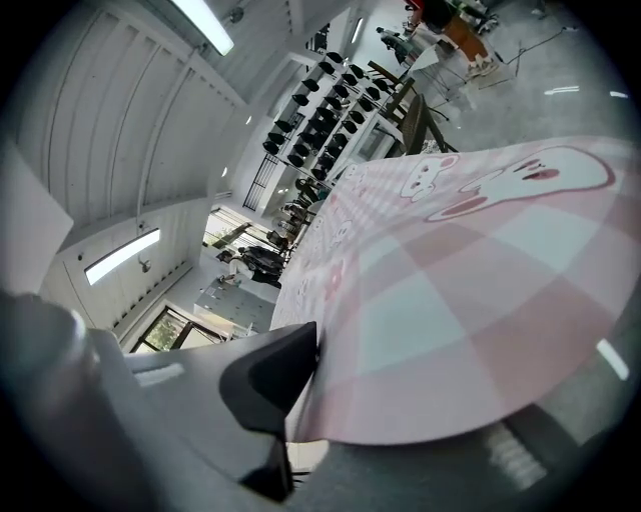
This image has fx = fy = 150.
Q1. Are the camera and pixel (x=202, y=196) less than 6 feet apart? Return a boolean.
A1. False

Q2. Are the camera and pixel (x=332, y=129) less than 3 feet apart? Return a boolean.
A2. False

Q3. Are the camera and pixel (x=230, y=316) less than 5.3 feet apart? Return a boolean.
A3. False

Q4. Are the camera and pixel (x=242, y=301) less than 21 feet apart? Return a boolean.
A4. True

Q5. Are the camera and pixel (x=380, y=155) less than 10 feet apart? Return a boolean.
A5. True

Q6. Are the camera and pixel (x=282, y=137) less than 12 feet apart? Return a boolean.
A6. True

